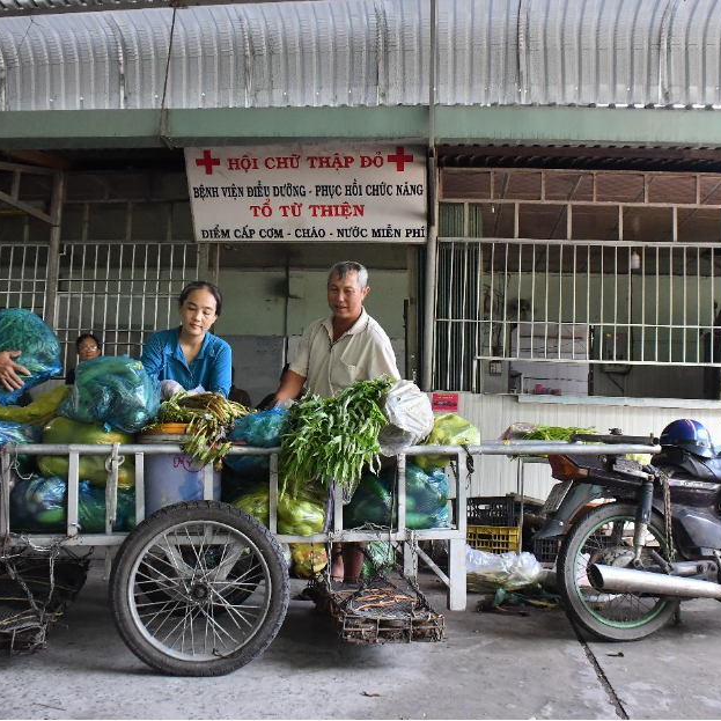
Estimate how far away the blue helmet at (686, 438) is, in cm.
393.0
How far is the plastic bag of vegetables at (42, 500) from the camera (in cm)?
314.3
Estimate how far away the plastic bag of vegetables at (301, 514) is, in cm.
327.9
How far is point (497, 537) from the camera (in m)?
4.930
